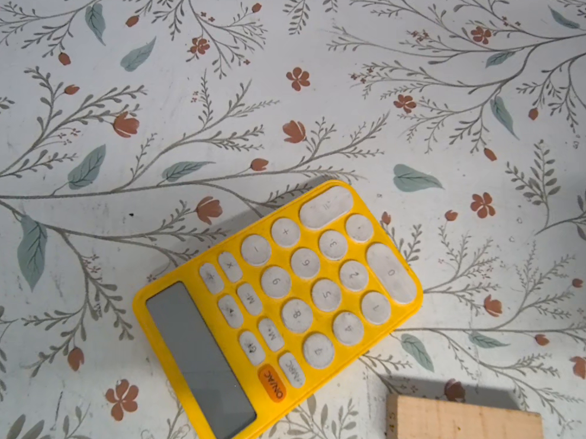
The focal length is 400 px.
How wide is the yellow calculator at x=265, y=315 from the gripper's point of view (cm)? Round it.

9 cm

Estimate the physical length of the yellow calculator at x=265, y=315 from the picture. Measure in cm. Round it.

14 cm

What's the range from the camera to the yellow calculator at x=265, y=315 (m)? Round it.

0.21 m

